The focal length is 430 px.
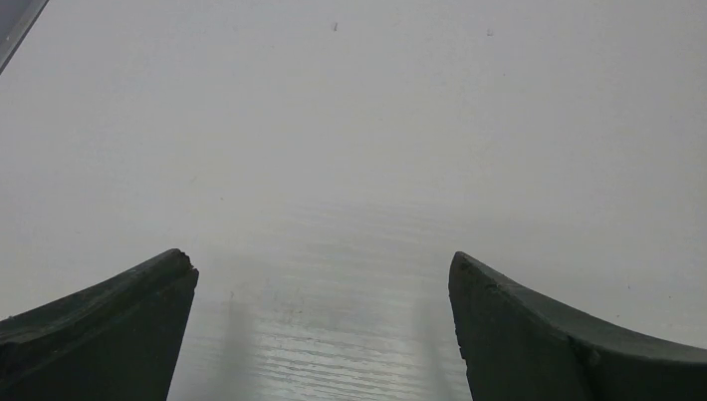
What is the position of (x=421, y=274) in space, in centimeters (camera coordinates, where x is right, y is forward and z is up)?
(2.9, 18.7, -3.2)

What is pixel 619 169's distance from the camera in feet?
0.696

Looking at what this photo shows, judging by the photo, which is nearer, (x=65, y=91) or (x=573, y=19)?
(x=65, y=91)

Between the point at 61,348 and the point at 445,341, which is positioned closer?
the point at 61,348

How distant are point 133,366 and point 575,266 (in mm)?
173

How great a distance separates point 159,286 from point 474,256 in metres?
0.130

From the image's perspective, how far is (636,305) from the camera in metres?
0.181

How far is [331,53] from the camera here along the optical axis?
24.9 cm

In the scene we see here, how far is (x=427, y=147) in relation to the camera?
219 millimetres

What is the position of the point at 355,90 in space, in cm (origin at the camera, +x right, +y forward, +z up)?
(0.1, 23.6, 6.0)

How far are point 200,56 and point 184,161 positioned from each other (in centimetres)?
7.3

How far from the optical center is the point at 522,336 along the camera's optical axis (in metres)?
0.094

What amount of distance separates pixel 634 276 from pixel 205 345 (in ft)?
0.598

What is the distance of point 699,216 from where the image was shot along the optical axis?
0.657 ft

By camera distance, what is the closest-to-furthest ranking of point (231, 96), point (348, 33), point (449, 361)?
point (449, 361) < point (231, 96) < point (348, 33)

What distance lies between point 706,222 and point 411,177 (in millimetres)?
132

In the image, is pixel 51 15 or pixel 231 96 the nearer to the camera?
pixel 231 96

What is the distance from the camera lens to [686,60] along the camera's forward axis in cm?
24.5

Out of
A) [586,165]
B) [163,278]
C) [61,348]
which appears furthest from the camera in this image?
[586,165]

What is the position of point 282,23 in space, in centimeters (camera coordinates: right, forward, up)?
(-4.3, 26.1, 10.7)

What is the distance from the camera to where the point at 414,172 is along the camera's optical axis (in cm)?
21.2

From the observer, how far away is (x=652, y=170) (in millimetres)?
212

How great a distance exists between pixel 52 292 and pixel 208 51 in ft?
0.501
